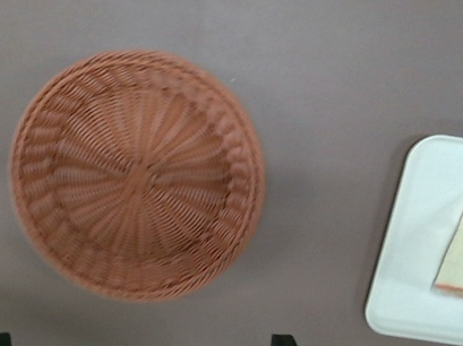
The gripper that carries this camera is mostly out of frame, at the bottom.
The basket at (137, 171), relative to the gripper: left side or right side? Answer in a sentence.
Horizontally, the basket at (137, 171) is offset from the gripper to the left.
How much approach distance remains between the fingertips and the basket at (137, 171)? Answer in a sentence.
The forward distance from the fingertips along the tool axis to the basket at (137, 171) is 0.383 m.
